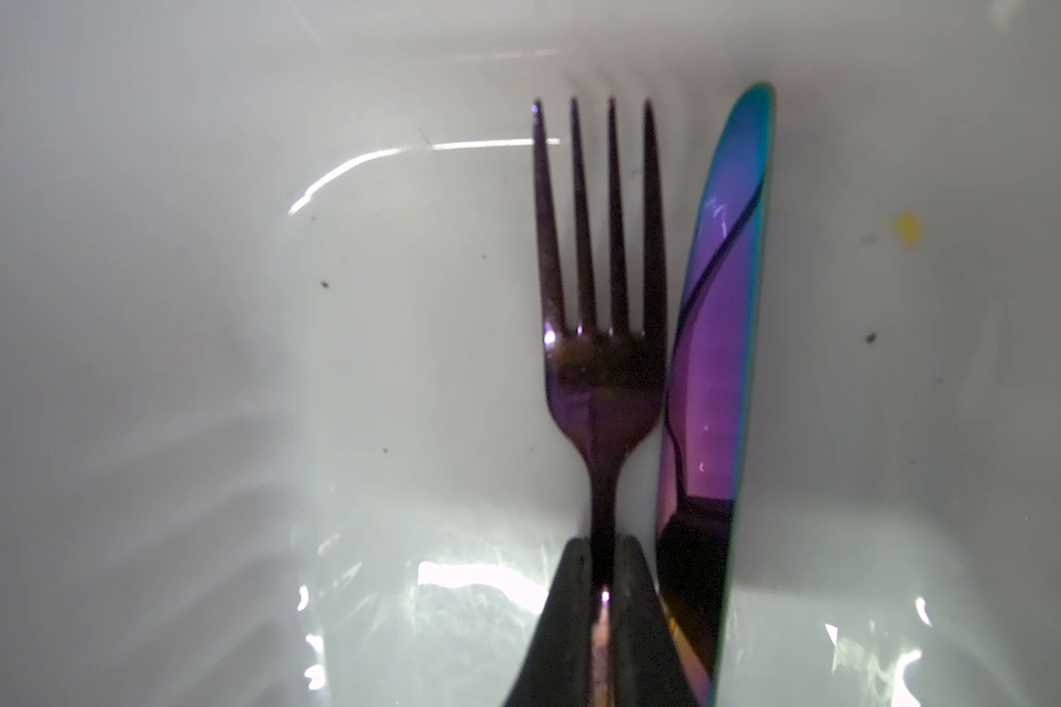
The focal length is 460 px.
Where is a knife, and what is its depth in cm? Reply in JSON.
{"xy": [714, 333], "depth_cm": 7.8}
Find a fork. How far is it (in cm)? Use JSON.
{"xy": [600, 361], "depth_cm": 8.4}
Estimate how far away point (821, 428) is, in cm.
8.5
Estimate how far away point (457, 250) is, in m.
0.087
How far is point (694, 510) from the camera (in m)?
0.083
